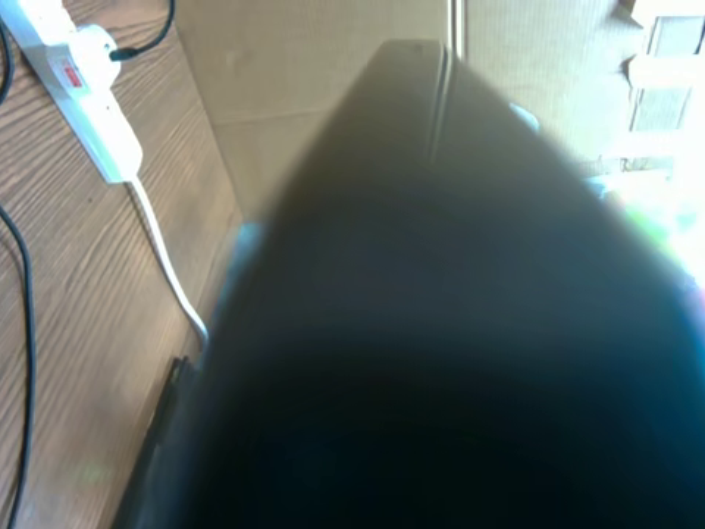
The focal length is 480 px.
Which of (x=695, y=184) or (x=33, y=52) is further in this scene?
(x=695, y=184)

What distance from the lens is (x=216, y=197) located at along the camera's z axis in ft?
2.716

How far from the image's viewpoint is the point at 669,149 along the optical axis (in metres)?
0.871

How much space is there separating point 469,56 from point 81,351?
681 mm

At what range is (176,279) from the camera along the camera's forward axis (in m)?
0.653

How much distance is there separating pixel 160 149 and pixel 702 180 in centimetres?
99.0

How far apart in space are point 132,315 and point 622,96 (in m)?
0.833

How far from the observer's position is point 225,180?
0.888m

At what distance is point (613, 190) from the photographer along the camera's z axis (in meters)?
0.925

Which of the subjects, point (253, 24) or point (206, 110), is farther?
point (206, 110)

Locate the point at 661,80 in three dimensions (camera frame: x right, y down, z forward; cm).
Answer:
(52.5, -31.3, 78.5)

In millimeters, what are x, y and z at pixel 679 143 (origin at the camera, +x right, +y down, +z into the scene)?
(610, -226, 862)

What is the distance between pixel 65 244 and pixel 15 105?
0.404ft

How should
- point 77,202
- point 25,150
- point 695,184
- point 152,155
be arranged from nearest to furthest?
point 25,150 → point 77,202 → point 152,155 → point 695,184

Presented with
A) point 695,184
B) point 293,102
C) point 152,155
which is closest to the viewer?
point 152,155

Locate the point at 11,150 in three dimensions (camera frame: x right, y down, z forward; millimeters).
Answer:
(-277, -93, 394)

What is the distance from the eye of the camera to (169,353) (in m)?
0.611

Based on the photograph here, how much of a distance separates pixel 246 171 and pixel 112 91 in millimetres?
362

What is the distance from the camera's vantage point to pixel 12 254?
384mm

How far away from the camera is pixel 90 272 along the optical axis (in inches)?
18.73

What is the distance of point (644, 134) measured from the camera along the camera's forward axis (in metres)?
0.849

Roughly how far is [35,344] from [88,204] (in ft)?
0.502
